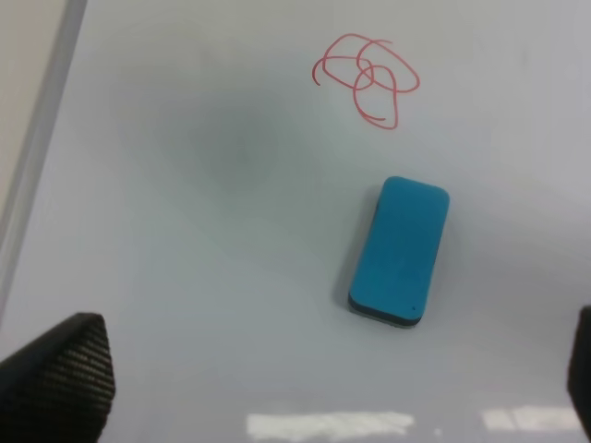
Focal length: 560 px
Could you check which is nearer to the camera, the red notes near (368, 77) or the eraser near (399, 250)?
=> Pretty sure it's the eraser.
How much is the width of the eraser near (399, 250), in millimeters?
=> Looks like 50 millimeters.
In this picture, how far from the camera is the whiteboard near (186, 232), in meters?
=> Close to 0.413 meters.
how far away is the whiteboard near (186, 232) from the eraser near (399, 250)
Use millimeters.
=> I get 155 millimeters.
